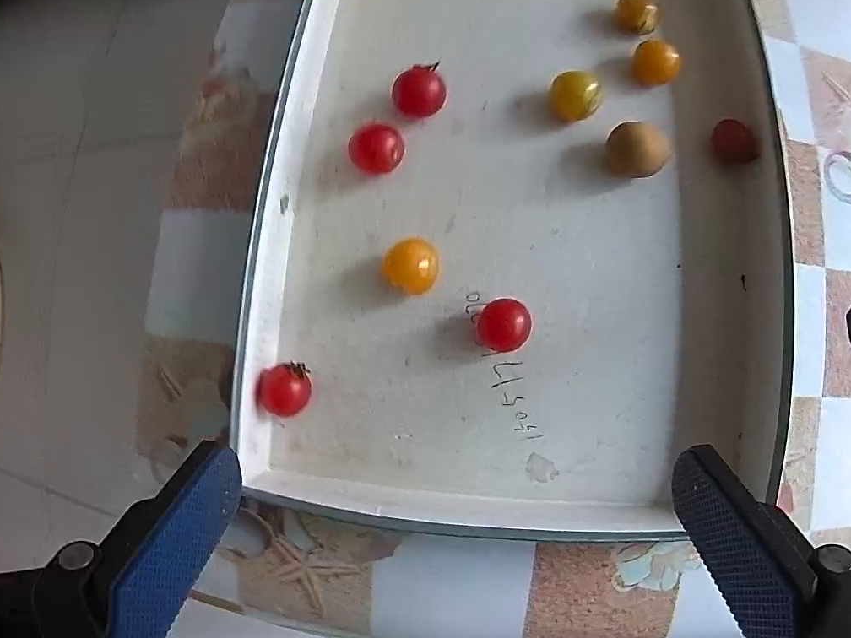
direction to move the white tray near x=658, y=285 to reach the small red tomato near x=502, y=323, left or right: left
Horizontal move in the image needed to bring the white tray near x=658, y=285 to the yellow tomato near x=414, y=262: left.
